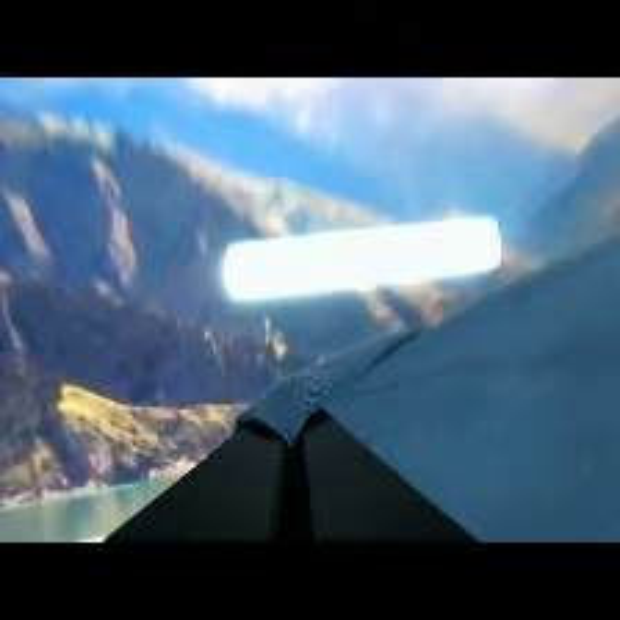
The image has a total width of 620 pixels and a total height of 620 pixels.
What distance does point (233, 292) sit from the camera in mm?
457

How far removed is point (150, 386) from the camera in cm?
43.9

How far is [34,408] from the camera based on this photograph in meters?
0.425

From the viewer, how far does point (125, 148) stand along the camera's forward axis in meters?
0.452

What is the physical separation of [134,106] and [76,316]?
150 mm

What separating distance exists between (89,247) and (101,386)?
92mm

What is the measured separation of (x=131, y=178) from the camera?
451 millimetres

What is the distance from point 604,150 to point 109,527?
0.463 m

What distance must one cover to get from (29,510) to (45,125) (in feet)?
0.822

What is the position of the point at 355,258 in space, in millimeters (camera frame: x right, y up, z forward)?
(48, 44, 478)

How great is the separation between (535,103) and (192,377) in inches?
13.51

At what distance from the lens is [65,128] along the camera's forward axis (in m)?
0.445

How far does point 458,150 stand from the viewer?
1.674ft

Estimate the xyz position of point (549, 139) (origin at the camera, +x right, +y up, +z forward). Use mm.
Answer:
(205, 143, 524)

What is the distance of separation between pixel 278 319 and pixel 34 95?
0.221m

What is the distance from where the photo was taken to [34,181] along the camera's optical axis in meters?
0.438

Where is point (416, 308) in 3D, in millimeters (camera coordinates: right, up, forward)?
(92, 9, 481)

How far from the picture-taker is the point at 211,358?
0.449m
